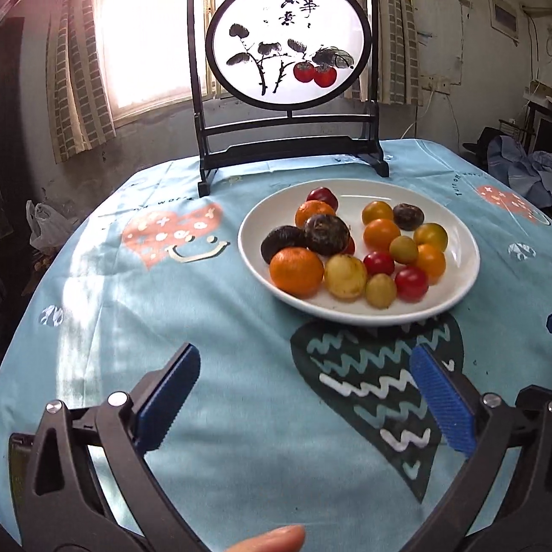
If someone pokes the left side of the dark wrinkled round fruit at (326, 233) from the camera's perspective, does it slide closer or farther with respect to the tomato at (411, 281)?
Closer.

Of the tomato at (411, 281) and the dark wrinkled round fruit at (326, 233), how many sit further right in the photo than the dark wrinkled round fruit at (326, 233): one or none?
One.

